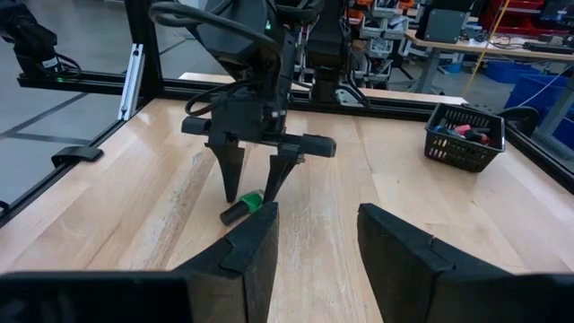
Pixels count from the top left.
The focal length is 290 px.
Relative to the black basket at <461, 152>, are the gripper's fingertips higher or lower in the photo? Lower
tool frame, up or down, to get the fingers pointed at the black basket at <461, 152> Down
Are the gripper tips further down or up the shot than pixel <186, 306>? Up
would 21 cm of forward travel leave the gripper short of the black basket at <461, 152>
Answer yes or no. Yes
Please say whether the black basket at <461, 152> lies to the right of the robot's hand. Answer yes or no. Yes
